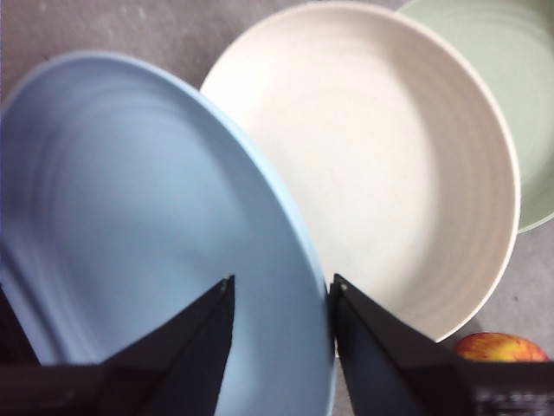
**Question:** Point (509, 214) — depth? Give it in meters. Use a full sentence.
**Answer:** The photo places point (509, 214) at a depth of 0.179 m.

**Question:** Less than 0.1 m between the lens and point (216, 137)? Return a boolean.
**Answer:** false

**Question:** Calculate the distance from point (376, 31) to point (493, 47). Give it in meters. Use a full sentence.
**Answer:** The vector from point (376, 31) to point (493, 47) has a length of 0.160 m.

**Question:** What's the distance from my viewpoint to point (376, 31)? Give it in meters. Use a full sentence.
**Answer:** Looking through the camera, point (376, 31) is about 0.195 m away.

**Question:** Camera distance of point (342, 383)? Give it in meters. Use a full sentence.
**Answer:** By my estimate, point (342, 383) is 0.297 m from the camera.

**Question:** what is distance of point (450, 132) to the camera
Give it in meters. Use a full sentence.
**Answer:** The scene depth at point (450, 132) is 0.192 m.

